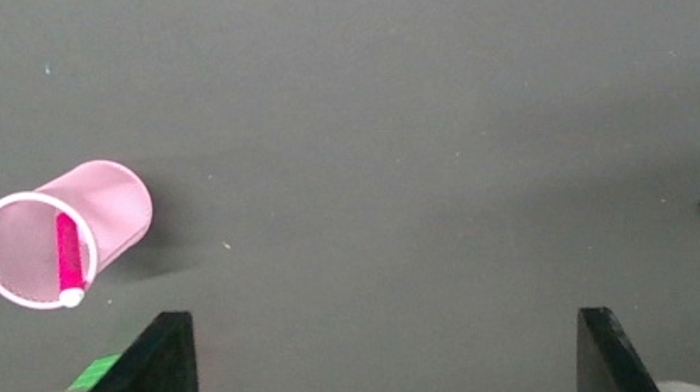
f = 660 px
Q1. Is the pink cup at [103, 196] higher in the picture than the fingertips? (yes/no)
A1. yes

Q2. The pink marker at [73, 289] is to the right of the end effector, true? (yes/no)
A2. no

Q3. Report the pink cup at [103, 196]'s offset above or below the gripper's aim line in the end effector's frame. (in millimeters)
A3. down by 40 millimeters

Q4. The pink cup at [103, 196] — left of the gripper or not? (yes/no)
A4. yes

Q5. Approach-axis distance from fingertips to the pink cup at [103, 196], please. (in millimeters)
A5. 340 millimeters

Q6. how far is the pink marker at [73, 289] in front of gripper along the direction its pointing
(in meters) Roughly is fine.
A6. 0.30 meters

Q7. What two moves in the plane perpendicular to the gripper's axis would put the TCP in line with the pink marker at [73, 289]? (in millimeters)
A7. left by 249 millimeters, down by 100 millimeters

